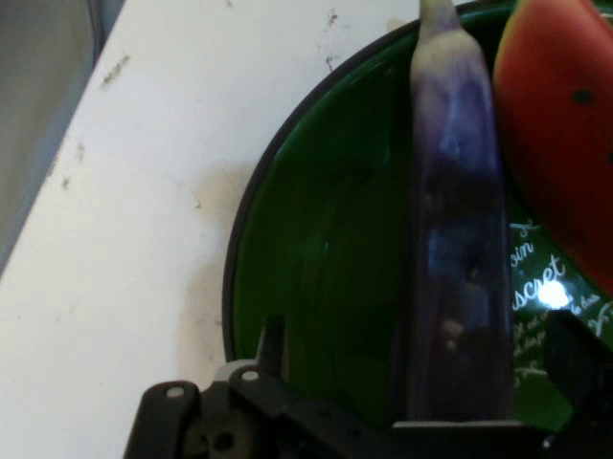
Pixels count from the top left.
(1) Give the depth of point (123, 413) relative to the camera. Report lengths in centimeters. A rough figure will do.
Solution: 26 cm
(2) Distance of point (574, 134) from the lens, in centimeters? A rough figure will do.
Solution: 19 cm
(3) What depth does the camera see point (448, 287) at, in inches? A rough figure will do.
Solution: 8 in
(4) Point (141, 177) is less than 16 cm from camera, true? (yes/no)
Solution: no
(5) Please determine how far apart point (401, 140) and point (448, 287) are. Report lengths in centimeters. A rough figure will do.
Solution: 7 cm
